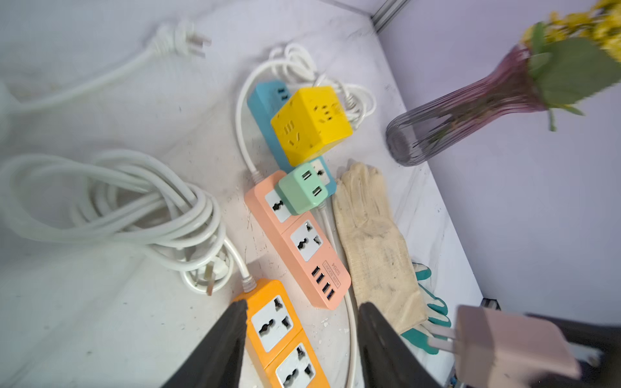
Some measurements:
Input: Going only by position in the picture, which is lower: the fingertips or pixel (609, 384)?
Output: pixel (609, 384)
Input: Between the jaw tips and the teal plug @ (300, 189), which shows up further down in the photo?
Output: the jaw tips
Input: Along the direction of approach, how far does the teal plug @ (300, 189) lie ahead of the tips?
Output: roughly 12.7 centimetres
